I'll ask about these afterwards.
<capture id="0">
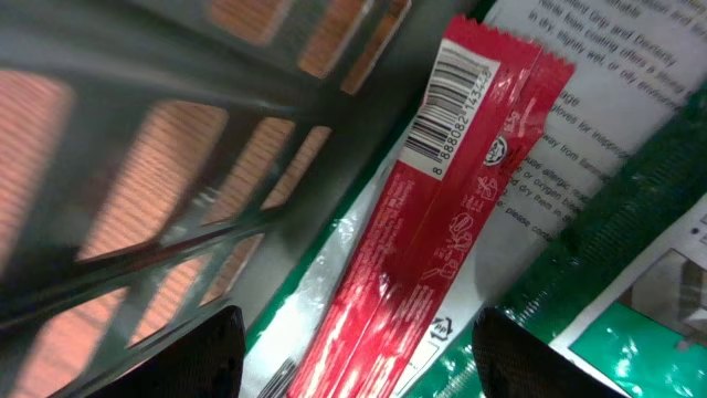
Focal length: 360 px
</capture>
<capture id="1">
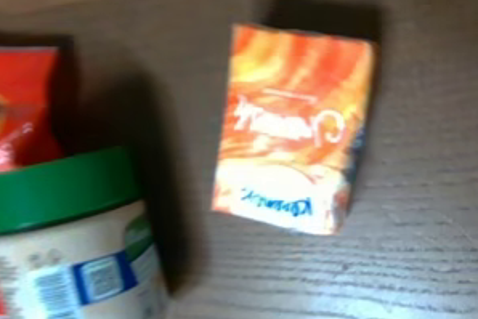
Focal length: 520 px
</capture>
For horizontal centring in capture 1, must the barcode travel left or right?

right

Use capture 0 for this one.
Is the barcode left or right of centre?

right

